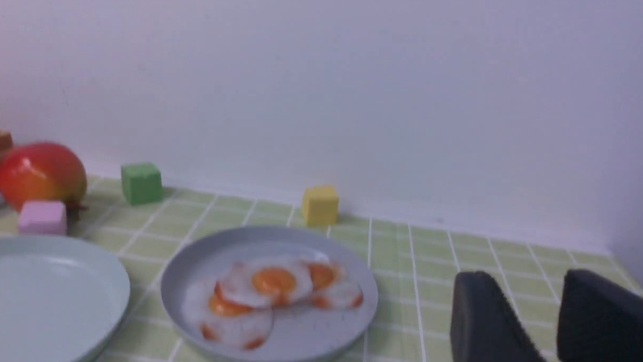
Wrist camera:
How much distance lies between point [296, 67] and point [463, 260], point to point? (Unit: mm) Around 284 millimeters.
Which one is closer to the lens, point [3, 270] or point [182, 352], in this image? Point [182, 352].
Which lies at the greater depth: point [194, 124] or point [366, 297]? Point [194, 124].
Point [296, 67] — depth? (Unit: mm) Around 545 millimeters.
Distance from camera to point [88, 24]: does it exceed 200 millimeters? Yes.
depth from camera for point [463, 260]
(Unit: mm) Around 526 millimeters.
